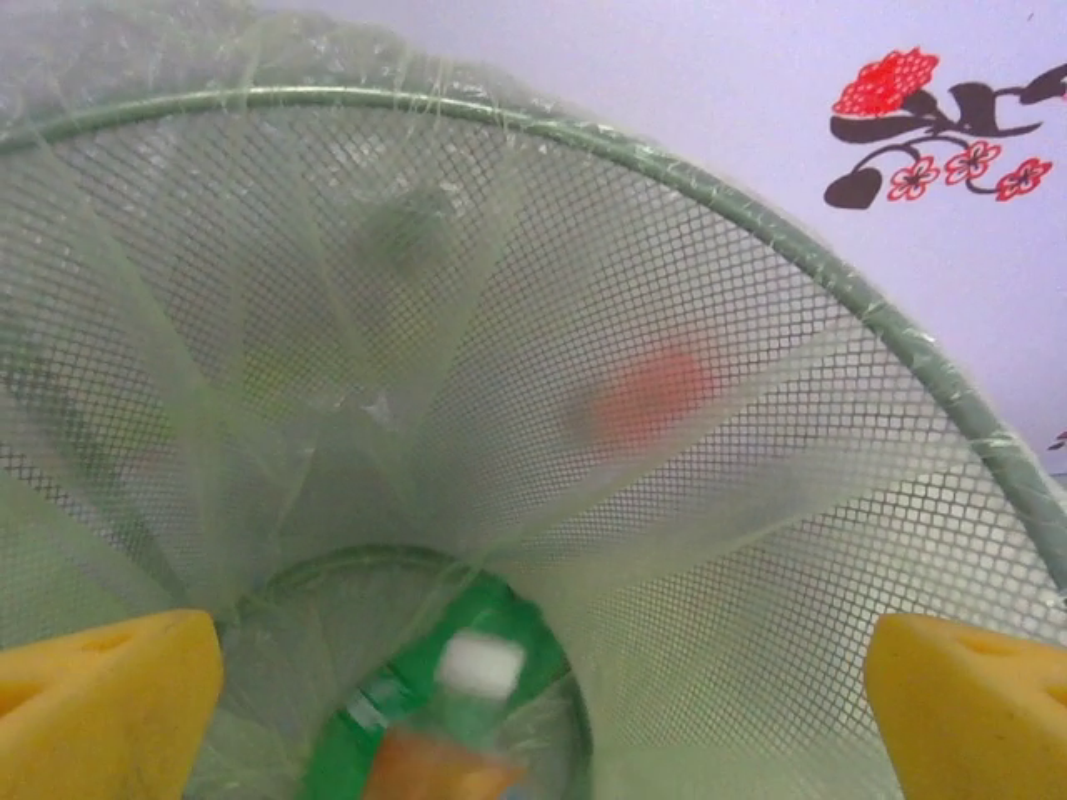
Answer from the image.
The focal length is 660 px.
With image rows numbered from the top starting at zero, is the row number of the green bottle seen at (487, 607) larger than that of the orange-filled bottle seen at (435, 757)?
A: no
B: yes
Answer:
A
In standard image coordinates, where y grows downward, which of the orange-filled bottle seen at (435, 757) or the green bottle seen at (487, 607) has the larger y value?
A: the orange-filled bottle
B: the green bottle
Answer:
A
